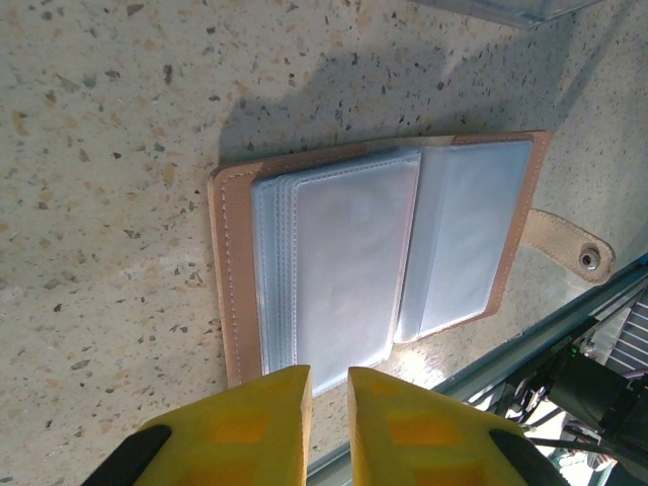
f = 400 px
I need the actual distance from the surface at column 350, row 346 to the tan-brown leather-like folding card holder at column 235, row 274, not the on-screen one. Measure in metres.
The tan-brown leather-like folding card holder at column 235, row 274 lies at a distance from the surface at column 350, row 346 of about 0.067 meters.
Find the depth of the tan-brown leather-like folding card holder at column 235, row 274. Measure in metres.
The distance from the camera to the tan-brown leather-like folding card holder at column 235, row 274 is 0.122 meters.
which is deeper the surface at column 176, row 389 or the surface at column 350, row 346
Between the surface at column 176, row 389 and the surface at column 350, row 346, the one lying at greater depth is the surface at column 350, row 346.
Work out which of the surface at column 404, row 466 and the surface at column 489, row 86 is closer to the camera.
Of the surface at column 404, row 466 and the surface at column 489, row 86, the lower depth value goes to the surface at column 404, row 466.
